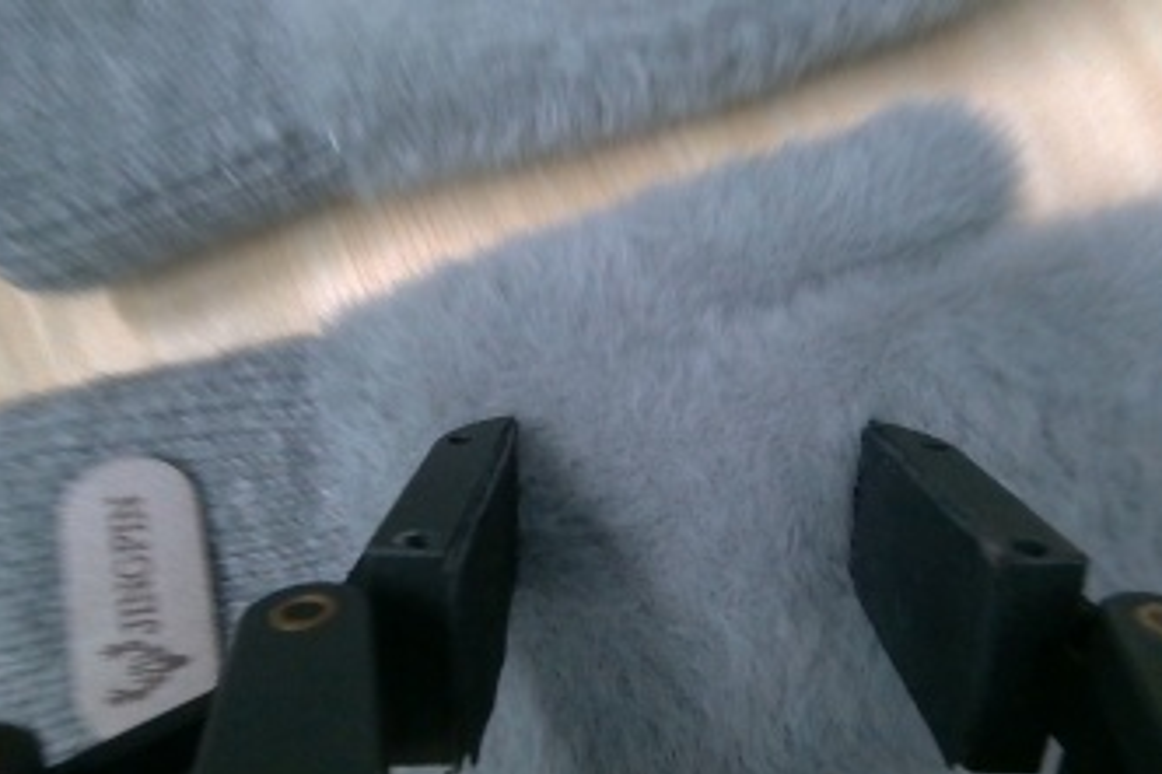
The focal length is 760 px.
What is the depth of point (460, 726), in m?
0.068
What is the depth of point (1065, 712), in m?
0.066
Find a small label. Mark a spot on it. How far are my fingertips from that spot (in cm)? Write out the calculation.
Where the fingertips would meet: at (671, 464), depth: about 11.2 cm
Small label: at (134, 593), depth: about 10.0 cm
Forward = object depth - fingertip depth = 10.0 - 11.2 = -1.2 cm
Right of the fingertips: about -7.2 cm
Down from the fingertips: about 1.6 cm
Distance = sqrt(forward^2 + right^2 + down^2) = sqrt((-1.2)^2 + (-7.2)^2 + 1.6^2) = 7.5 cm
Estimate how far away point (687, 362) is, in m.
0.098
